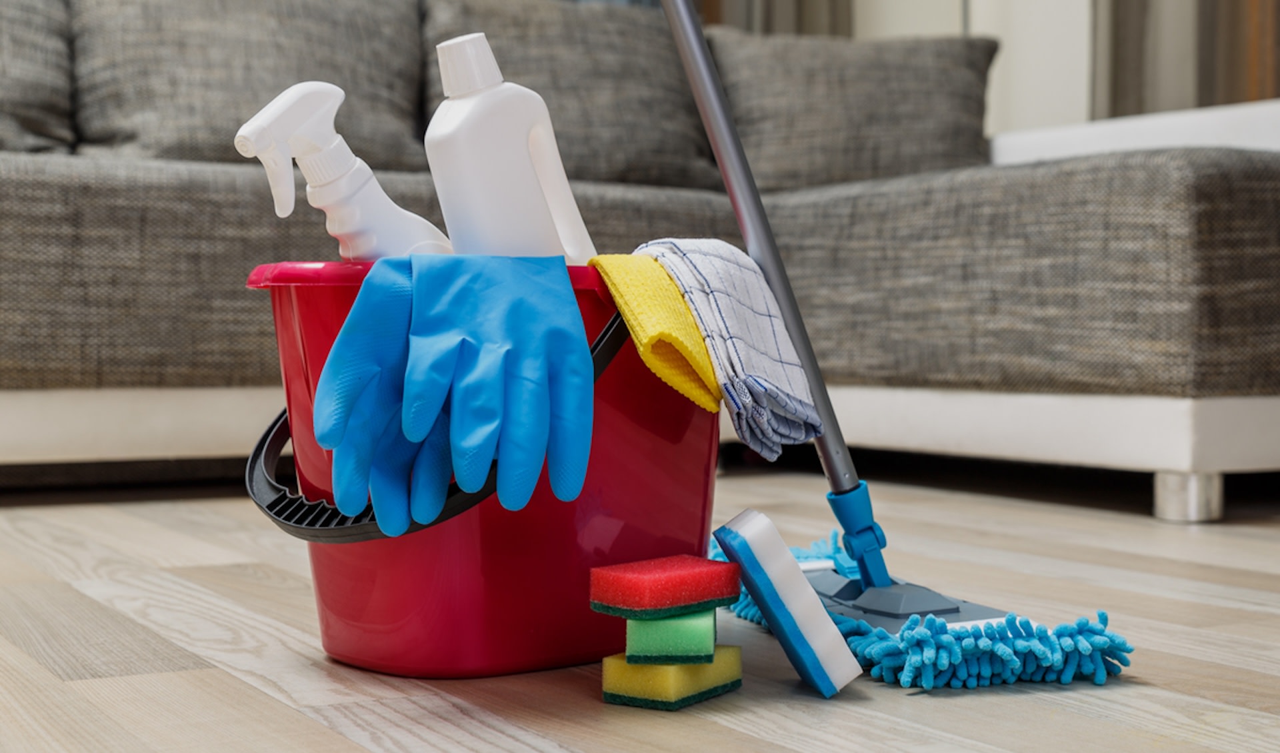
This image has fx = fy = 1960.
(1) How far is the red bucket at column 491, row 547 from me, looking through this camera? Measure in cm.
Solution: I'd estimate 140.9 cm.
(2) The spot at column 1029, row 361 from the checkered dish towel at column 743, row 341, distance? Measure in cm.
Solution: That's roughly 105.7 cm.
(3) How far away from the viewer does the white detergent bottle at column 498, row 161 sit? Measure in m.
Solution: 1.389 m or so.
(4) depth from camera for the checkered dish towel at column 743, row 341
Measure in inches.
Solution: Somewhere near 55.6 in.
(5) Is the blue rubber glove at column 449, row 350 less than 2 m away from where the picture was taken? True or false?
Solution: True
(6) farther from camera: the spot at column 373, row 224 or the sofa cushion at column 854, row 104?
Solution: The sofa cushion at column 854, row 104.
